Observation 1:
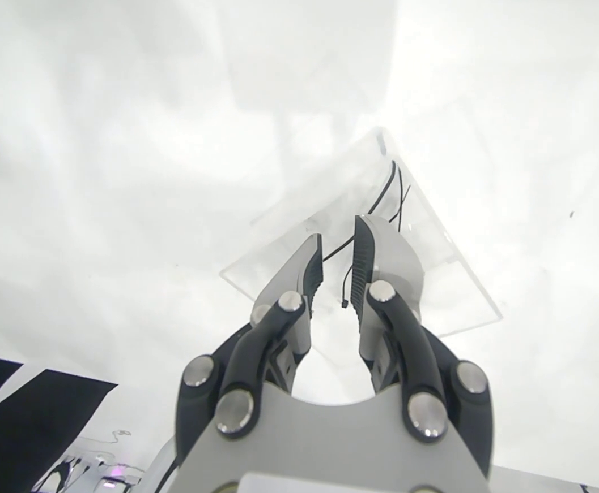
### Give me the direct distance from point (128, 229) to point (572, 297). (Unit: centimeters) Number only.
28.5

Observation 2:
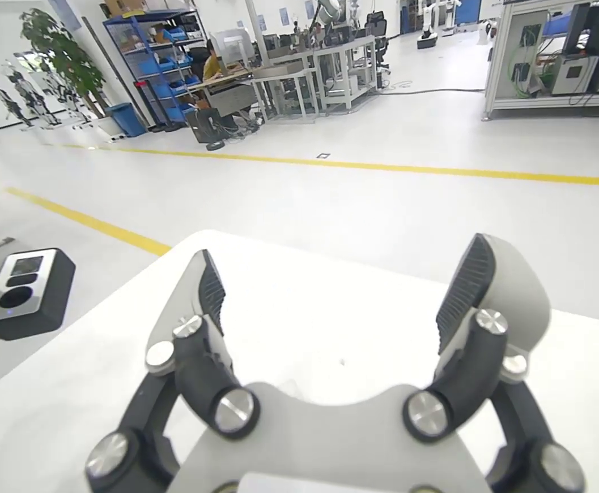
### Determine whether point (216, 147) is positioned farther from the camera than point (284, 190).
Yes.

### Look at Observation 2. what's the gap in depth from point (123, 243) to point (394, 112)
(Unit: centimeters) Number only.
91.4

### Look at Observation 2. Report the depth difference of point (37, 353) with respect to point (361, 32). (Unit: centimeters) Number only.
-312.7

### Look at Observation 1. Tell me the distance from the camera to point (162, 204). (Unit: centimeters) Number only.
16.1

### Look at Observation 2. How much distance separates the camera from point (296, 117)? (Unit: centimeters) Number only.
399.3

